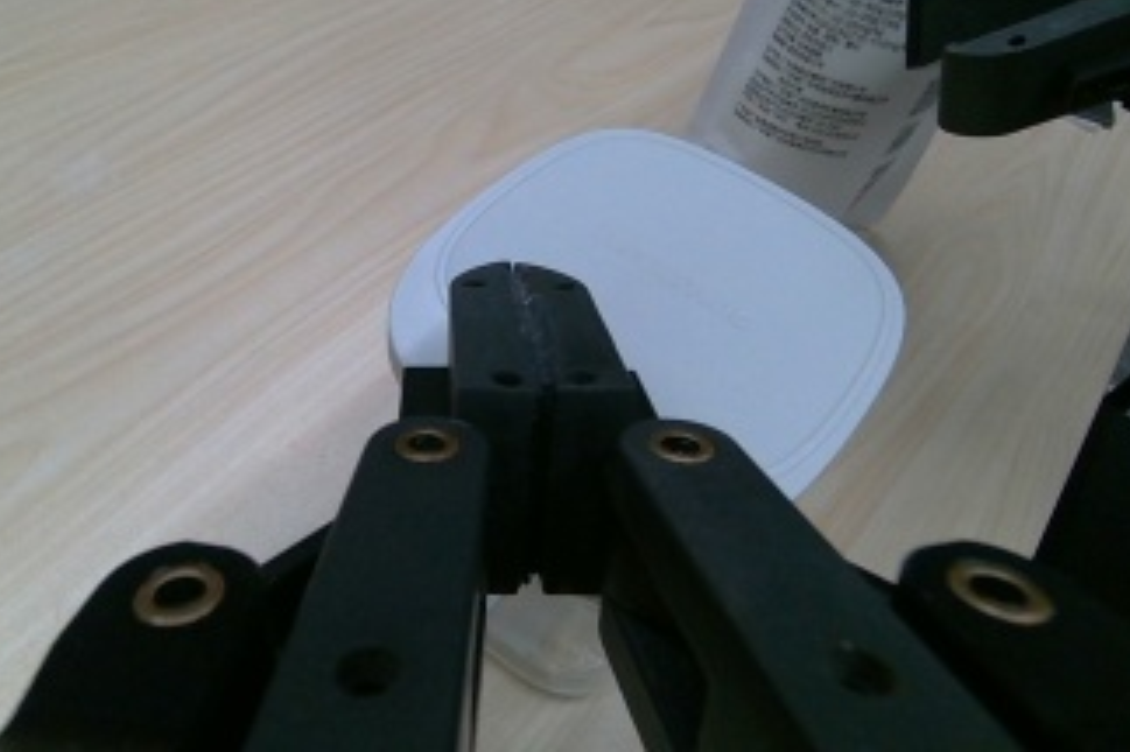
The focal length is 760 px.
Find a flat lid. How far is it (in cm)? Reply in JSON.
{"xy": [701, 281], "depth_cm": 12.2}
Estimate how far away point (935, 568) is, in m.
0.06
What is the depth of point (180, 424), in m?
0.24
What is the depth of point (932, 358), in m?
0.28
